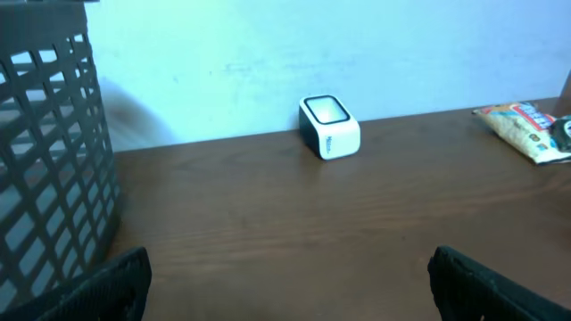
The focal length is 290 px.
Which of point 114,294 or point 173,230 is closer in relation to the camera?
point 114,294

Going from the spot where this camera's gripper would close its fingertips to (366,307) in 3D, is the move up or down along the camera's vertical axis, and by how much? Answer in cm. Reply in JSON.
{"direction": "down", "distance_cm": 11.5}

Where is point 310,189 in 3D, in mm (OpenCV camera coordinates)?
(35, 46, 470)

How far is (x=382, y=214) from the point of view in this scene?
1.366 ft

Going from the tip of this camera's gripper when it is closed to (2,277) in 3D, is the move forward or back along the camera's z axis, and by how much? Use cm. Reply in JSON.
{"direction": "forward", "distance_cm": 7.9}

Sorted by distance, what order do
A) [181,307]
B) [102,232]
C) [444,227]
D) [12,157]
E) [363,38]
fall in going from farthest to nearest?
[363,38] > [444,227] > [102,232] > [181,307] > [12,157]

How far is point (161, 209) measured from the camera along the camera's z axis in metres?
0.431

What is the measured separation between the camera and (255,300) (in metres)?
0.304

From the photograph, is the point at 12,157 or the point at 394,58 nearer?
the point at 12,157

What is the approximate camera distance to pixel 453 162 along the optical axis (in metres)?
0.537

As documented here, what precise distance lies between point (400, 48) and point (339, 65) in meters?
0.147

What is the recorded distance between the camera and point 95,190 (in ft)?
1.032

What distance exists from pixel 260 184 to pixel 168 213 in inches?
5.85

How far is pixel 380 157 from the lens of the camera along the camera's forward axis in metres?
0.557

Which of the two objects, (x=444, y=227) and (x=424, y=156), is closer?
(x=444, y=227)

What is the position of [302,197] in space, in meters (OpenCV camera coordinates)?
(0.023, 0.057, 0.454)

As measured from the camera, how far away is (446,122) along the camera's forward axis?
0.698 m

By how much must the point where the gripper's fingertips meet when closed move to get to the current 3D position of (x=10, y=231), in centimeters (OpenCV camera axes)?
(-17.5, 1.1, 8.6)

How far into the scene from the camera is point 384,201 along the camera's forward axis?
44.1 centimetres

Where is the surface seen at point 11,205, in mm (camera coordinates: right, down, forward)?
(-177, 28, 183)

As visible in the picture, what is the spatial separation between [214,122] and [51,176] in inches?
15.54

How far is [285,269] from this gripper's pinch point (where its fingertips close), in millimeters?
257

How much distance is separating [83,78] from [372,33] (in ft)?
1.737

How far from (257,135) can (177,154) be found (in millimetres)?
173

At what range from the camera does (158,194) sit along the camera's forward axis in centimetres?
46.4

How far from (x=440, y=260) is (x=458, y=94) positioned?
79.8cm

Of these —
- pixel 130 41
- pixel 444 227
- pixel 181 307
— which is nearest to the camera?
pixel 181 307
